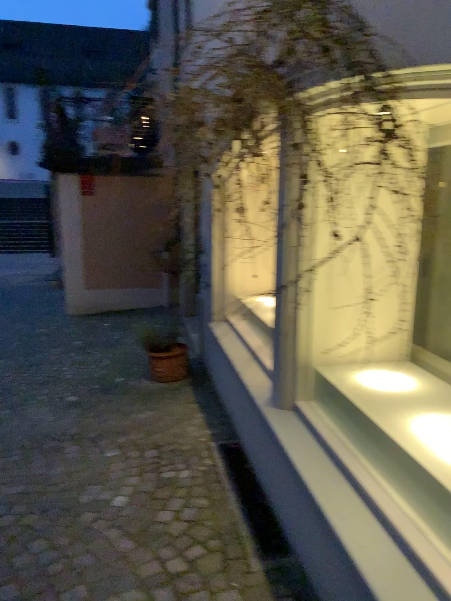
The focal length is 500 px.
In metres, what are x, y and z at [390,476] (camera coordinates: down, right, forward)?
(0.58, 0.53, 1.59)

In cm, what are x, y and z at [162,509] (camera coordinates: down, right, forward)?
(102, -30, 236)

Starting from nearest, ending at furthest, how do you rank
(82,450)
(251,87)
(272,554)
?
(251,87)
(272,554)
(82,450)

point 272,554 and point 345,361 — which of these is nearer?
point 272,554

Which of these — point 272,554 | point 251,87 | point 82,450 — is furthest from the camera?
point 82,450

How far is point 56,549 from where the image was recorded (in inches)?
83.9

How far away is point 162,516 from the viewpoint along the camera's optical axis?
2305 mm

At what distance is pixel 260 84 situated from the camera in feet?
5.26

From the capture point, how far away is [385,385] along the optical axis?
6.74 ft

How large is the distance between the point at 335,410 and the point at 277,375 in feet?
1.32

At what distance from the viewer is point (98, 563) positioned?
79.8 inches

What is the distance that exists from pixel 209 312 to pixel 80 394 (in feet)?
4.27

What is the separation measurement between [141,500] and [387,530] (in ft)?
4.60

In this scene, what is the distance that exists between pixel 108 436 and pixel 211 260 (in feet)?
4.84

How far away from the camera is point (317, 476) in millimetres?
1774

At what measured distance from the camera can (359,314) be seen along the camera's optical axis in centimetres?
231

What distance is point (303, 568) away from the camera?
186 centimetres

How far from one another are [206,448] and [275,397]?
0.86 metres

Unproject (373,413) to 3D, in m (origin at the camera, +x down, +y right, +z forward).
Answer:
(0.42, 0.53, 1.77)

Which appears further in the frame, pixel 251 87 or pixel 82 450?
pixel 82 450

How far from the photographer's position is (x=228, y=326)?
139 inches

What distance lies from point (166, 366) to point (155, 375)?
13 centimetres
